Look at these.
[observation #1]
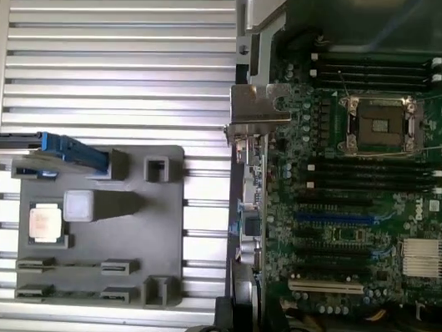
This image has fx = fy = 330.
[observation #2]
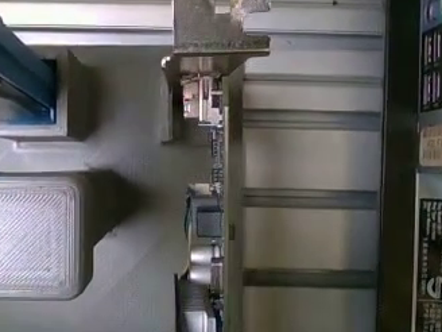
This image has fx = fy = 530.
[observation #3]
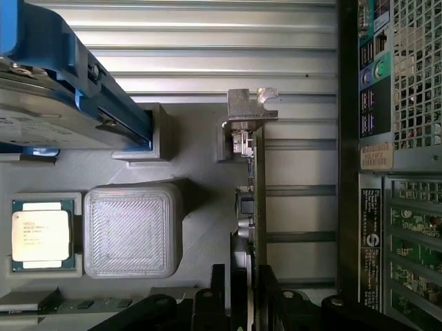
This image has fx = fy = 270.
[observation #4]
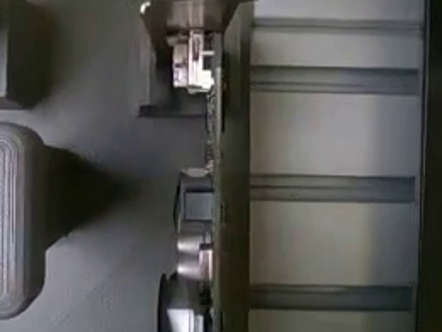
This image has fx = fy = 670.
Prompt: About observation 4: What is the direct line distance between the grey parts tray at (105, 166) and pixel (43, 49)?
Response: 0.046 metres.

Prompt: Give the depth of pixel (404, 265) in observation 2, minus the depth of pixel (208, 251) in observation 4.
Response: 0.088 metres.

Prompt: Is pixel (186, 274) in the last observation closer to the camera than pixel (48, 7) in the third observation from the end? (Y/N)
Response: Y.

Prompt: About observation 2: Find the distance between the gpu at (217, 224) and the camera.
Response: 0.141 metres.

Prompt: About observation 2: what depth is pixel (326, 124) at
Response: 0.263 metres.

